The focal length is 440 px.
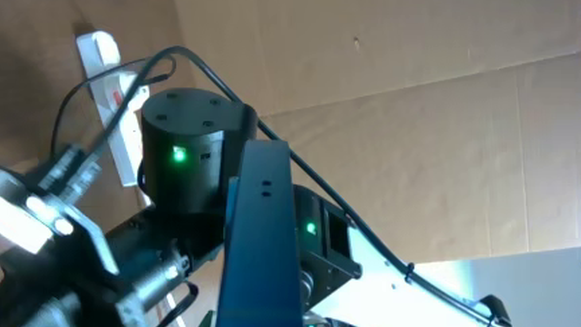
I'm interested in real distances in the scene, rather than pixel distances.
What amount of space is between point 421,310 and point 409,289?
2.0 centimetres

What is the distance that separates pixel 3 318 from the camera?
0.200m

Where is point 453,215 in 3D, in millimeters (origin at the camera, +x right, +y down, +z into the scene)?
(351, 114, 971)

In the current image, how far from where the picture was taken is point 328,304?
31.2 centimetres

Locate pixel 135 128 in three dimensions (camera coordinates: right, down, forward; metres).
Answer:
(-0.219, -0.049, 0.601)

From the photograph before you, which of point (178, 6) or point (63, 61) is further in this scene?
point (178, 6)

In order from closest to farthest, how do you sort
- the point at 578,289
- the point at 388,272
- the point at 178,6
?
1. the point at 388,272
2. the point at 178,6
3. the point at 578,289

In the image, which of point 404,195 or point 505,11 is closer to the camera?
point 505,11

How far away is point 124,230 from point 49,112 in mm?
275

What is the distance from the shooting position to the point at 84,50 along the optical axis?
54.7 cm

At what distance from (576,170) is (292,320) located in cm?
101.9

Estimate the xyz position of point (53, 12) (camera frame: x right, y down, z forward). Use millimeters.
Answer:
(-287, -182, 509)

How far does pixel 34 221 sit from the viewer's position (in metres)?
0.198

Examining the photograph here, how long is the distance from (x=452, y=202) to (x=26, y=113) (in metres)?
0.828

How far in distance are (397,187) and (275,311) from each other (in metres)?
0.928

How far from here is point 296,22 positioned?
91.3 centimetres

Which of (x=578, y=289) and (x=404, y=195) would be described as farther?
(x=578, y=289)

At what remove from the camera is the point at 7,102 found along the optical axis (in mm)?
406

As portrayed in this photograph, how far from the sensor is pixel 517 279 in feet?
11.017

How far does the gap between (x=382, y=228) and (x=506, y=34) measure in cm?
45.6

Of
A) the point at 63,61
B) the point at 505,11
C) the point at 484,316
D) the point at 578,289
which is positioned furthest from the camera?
the point at 578,289

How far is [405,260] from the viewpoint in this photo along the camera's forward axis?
1006mm

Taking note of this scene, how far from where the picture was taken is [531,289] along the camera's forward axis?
336.5 centimetres
